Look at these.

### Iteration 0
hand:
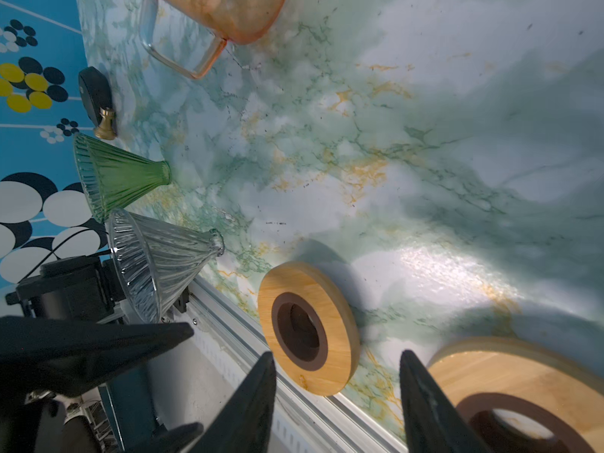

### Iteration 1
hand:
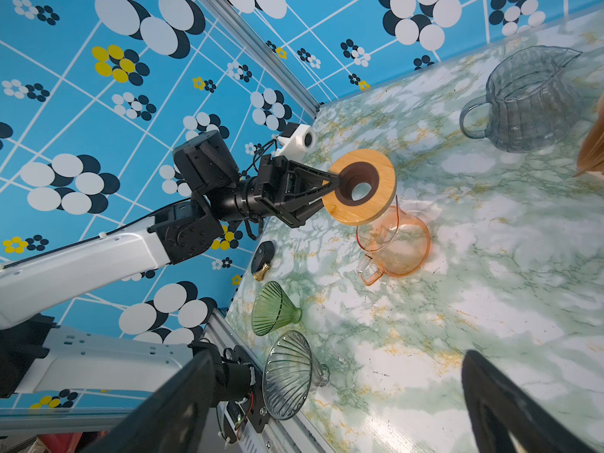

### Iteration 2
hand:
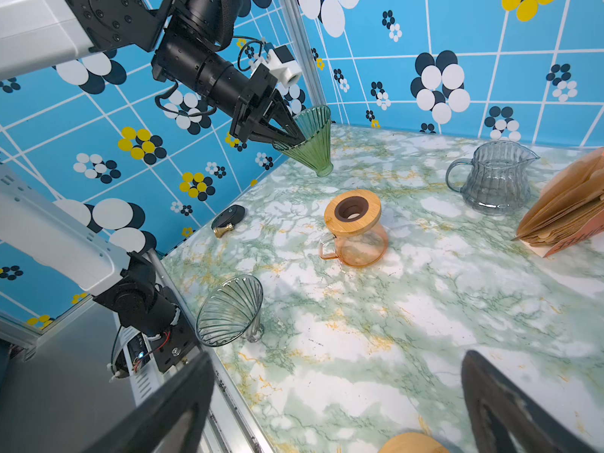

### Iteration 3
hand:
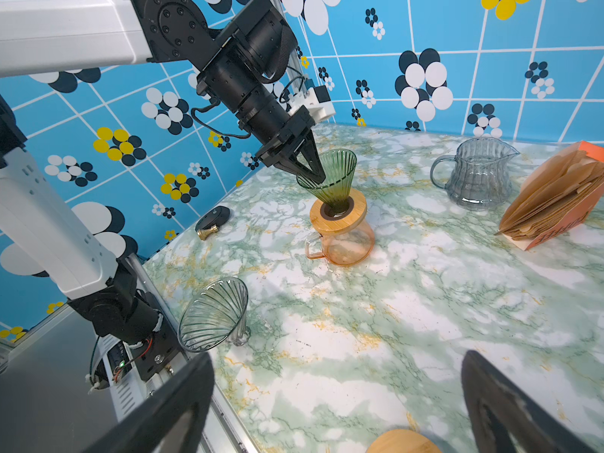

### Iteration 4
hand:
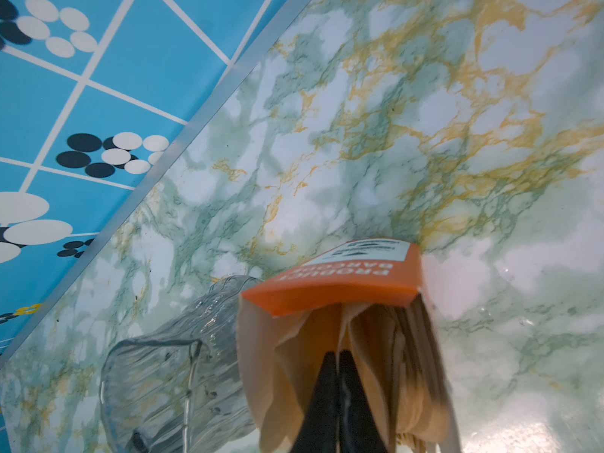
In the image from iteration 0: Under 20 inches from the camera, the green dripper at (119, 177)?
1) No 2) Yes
2

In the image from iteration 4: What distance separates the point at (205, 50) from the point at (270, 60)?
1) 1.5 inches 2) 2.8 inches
2

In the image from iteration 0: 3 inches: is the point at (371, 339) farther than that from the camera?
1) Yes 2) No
1

